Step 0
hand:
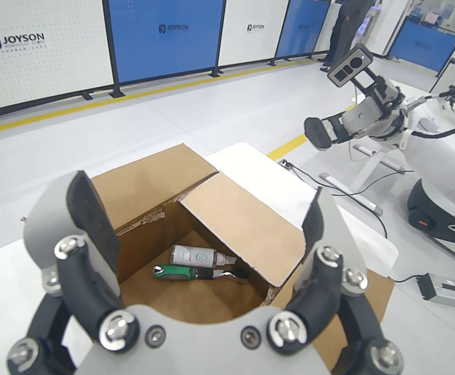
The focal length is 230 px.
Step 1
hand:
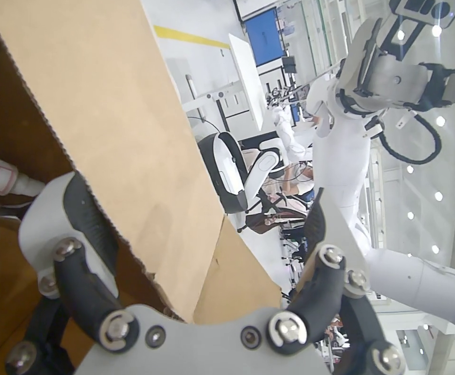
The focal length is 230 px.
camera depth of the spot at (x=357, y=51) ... 0.2 m.
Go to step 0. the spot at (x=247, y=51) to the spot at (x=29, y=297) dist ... 3.9 m.
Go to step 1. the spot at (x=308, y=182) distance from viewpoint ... 2.3 m.
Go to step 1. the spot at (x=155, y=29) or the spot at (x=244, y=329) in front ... The spot at (x=244, y=329).
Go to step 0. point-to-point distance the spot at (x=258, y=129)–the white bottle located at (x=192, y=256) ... 2.0 m.
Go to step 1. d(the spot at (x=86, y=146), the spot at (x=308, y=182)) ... 2.4 m.
